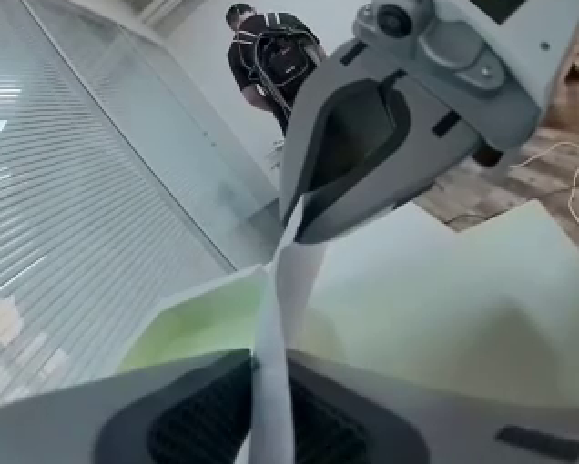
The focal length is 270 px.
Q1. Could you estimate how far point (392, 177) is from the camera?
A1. Its depth is about 11.8 cm.

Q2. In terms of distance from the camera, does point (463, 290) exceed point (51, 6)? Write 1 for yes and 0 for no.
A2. 0

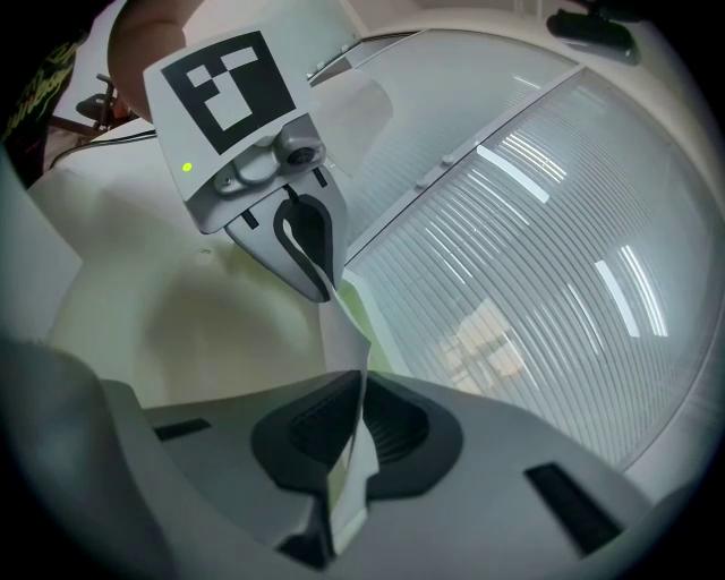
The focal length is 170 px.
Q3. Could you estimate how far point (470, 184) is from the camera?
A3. Its depth is about 32.5 cm.

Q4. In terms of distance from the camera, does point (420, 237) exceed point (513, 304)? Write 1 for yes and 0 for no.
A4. 1

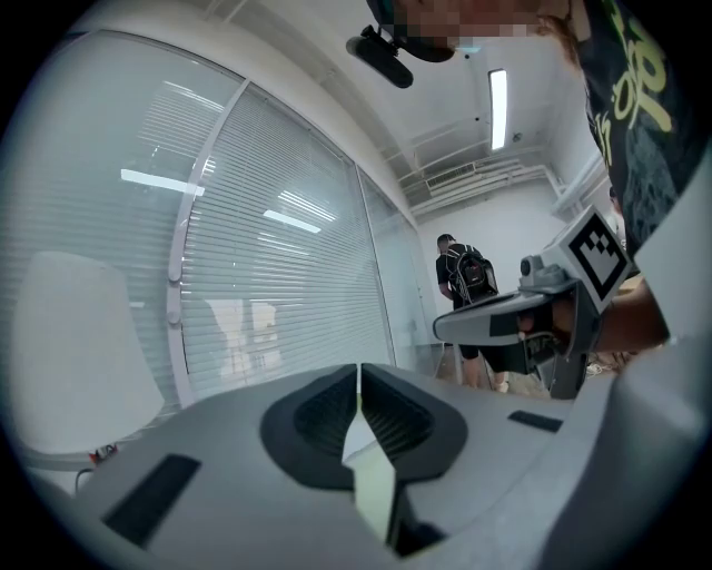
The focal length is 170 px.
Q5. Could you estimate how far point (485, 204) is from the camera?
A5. Its depth is about 220.8 cm.

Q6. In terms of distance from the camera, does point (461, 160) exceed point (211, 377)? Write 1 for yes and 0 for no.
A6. 1

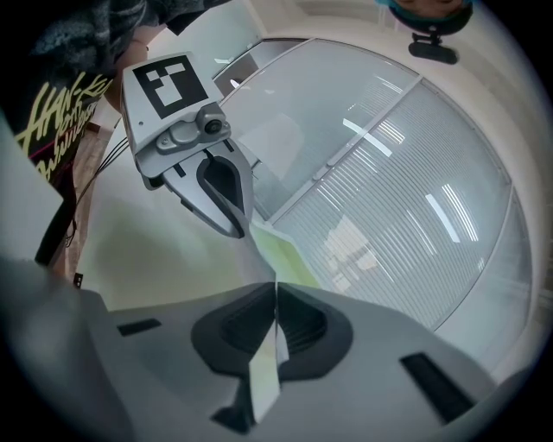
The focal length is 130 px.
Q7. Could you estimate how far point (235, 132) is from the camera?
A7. Its depth is about 71.5 cm.

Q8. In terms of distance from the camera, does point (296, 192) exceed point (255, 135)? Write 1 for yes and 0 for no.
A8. 1

